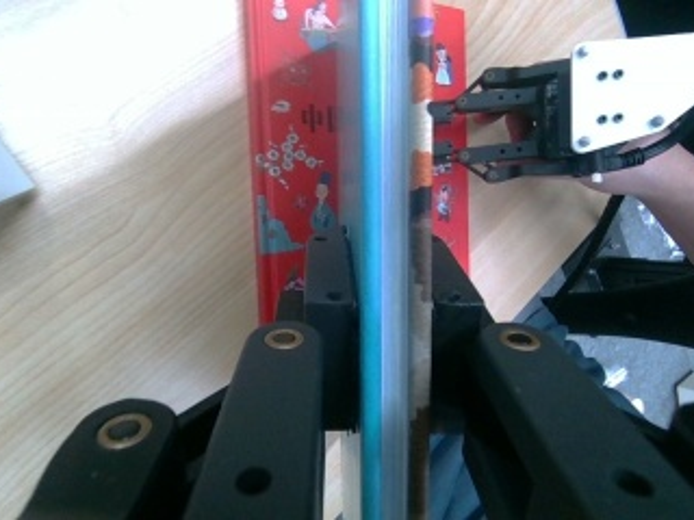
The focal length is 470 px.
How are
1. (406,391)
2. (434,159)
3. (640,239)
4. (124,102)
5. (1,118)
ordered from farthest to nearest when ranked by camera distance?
1. (640,239)
2. (434,159)
3. (124,102)
4. (1,118)
5. (406,391)

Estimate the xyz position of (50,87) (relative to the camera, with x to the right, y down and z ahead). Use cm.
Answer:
(-15.6, -9.1, 23.9)

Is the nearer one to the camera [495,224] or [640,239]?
[495,224]

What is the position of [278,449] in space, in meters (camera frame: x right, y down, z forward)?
(-0.008, 0.022, 0.053)

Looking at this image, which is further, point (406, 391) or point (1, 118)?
point (1, 118)

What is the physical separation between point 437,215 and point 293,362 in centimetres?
30.6

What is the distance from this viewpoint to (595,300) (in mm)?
498

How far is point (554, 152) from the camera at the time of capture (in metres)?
0.294

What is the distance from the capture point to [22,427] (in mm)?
241

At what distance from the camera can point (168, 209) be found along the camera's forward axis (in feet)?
0.894

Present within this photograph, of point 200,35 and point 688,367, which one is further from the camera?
point 688,367

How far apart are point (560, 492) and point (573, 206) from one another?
462 millimetres

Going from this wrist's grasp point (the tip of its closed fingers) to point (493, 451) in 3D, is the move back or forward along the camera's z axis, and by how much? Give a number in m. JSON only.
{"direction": "back", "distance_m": 0.039}

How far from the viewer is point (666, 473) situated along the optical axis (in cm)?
5.1

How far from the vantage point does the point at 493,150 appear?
306 millimetres

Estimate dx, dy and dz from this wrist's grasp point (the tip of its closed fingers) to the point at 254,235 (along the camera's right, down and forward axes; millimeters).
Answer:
(-64, -18, 188)

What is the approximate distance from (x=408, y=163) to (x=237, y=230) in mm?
239

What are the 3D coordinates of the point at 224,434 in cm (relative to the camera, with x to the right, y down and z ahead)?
(-1.5, 2.1, 5.5)

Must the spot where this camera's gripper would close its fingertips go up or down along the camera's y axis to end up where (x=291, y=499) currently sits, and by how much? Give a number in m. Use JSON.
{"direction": "down", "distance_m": 0.022}

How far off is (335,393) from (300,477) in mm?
35

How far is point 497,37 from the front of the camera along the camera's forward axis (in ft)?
1.312

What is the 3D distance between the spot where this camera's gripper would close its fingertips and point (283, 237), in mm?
193

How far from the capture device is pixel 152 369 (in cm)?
27.4

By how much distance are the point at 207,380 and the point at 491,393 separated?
0.825ft

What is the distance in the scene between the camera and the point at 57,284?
245mm

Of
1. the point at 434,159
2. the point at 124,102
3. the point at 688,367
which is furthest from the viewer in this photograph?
the point at 688,367

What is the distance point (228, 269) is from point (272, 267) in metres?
0.027
